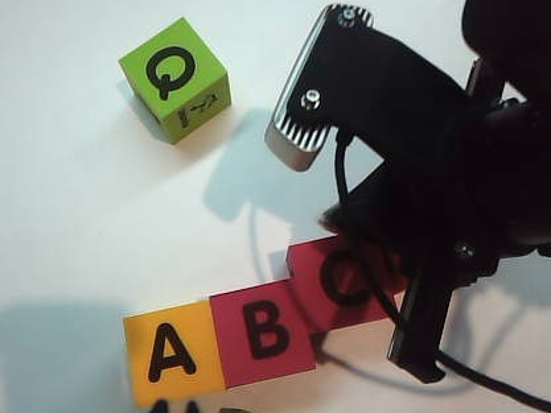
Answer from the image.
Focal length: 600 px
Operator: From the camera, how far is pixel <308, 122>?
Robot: 23.3 cm.
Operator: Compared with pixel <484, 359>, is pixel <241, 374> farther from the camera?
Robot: no
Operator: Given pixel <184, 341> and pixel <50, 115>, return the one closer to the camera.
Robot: Looks like pixel <184, 341>.
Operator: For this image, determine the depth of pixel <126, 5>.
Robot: I'd say 43.9 cm.
